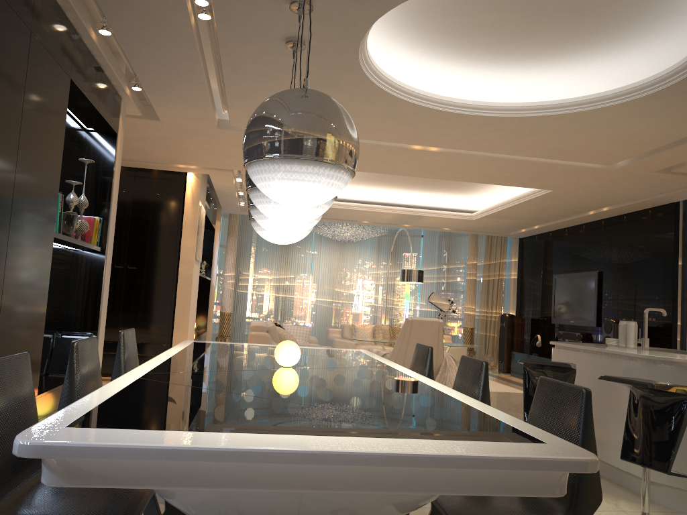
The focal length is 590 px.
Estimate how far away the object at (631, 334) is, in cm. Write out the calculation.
Edge pixels: (632, 320), (631, 347)
Actual size ≈ 20.4 cm
Apparent size = √((632 - 631)² + (347 - 320)²) = 27 px
Depth = focal length · actual size / apparent size = 590 · 20.4 / 27 = 445.8 cm
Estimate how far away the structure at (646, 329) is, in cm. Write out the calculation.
Edge pixels: (650, 307), (648, 349)
Actual size ≈ 30.7 cm
Apparent size = √((650 - 648)² + (349 - 307)²) = 42 px
Depth = focal length · actual size / apparent size = 590 · 30.7 / 42 = 431.3 cm
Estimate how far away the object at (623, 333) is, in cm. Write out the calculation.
Edge pixels: (623, 320), (622, 346)
Actual size ≈ 20.7 cm
Apparent size = √((623 - 622)² + (346 - 320)²) = 26 px
Depth = focal length · actual size / apparent size = 590 · 20.7 / 26 = 469.7 cm
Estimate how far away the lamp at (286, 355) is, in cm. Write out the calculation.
Edge pixels: (288, 339), (288, 367)
Actual size ≈ 13.1 cm
Apparent size = 367 - 339 = 28 px
Depth = focal length · actual size / apparent size = 590 · 13.1 / 28 = 276.0 cm
